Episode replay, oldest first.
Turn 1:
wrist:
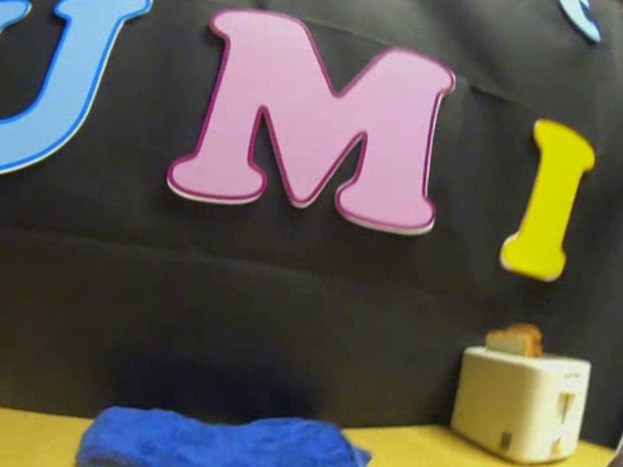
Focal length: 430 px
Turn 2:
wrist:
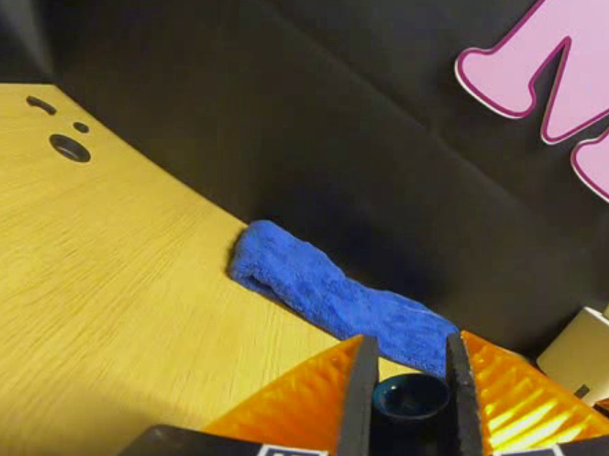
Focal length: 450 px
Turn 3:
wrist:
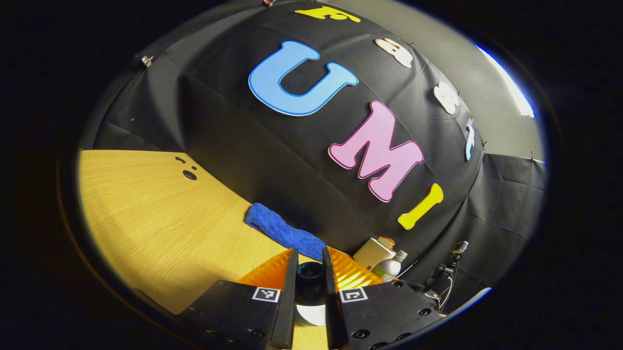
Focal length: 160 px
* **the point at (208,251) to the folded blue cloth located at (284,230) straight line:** 31.4 cm
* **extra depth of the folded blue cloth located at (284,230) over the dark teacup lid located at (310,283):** 40.6 cm
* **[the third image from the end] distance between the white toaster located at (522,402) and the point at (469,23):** 69.3 cm
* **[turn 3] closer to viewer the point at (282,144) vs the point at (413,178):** The point at (282,144)
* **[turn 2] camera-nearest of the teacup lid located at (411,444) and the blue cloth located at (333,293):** The teacup lid
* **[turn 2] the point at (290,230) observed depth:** 61.5 cm
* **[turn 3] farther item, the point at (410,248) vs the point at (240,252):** The point at (410,248)
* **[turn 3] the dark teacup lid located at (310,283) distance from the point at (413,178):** 67.4 cm
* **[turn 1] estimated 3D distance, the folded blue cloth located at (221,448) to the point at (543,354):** 51.4 cm
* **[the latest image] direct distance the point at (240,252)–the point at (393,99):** 77.0 cm
